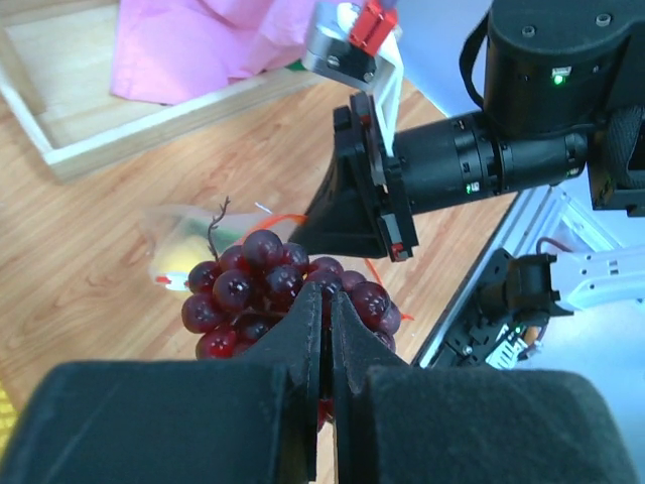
Prompt: What's the camera depth reading for the spot at pixel <202, 271>, in mm?
Response: 172

Prompt: Please tell me the depth of the spot at pixel <25, 280> as seen from the camera. (Unit: mm)
Response: 423

Prompt: How far away from the viewer does the spot at pixel <412, 204> sit, in mm?
Response: 248

Prompt: i need the depth for the spot at pixel <156, 145>
(Unit: mm)
Response: 513

Prompt: Is the spot at pixel <472, 104> in front of the spot at pixel <293, 326>, as seen from the camera? Reply YES or NO.
Response: NO

